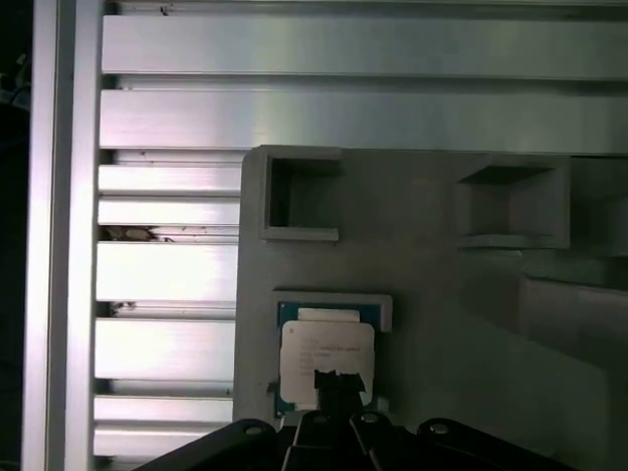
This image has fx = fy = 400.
Depth estimate for the spot at pixel 234,82, please. Answer in cm.
I'd estimate 20.8 centimeters.

Quick one: depth of the aluminium slats seen at 169,268, in cm?
Close to 20.4 centimeters.

What's the camera depth reading for the cpu seen at 327,344, in cm?
I'd say 18.2 centimeters.

Depth estimate for the spot at pixel 412,92, please. Answer in cm.
Its depth is about 20.7 centimeters.

Depth to the spot at pixel 164,209, please. Answer in cm.
Maybe 20.6 centimeters.

